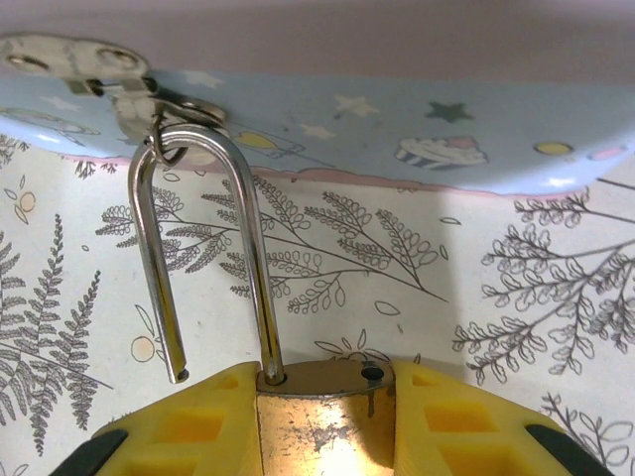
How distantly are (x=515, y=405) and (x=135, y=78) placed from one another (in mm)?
85

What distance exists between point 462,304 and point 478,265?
0.034 feet

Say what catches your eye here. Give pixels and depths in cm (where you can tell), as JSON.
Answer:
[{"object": "fern-print table", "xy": [417, 278], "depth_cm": 9.8}, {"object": "shackle", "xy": [253, 248], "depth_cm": 7.6}, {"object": "padlock", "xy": [322, 421], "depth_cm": 7.8}, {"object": "pale blue tin", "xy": [397, 109]}]

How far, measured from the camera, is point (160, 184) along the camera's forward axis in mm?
124

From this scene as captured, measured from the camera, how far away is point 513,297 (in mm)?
91

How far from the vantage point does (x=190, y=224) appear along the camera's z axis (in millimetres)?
119

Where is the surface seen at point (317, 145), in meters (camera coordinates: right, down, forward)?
(-0.001, -0.019, 0.080)

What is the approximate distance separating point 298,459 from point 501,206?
0.074 m

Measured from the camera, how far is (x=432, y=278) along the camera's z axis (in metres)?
0.097

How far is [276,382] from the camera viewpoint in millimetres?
83

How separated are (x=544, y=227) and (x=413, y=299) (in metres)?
0.035

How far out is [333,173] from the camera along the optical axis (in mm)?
99

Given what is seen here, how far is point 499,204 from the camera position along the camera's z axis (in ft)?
0.311

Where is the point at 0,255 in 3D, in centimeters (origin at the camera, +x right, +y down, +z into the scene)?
(-11.7, 0.6, 14.0)

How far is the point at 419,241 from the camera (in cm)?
9.9

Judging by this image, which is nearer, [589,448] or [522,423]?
[522,423]

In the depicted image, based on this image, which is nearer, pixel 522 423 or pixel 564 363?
pixel 522 423

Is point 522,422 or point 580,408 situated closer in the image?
point 522,422
